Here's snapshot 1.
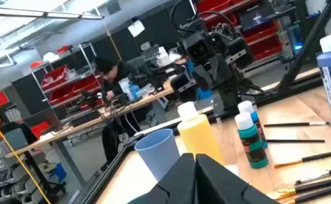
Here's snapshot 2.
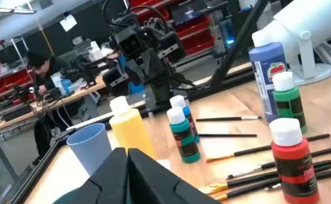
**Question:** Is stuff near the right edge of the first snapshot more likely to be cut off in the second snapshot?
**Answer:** No.

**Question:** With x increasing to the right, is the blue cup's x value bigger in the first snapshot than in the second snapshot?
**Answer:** Yes.

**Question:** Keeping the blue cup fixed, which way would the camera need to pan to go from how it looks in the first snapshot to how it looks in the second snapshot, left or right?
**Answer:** Right.

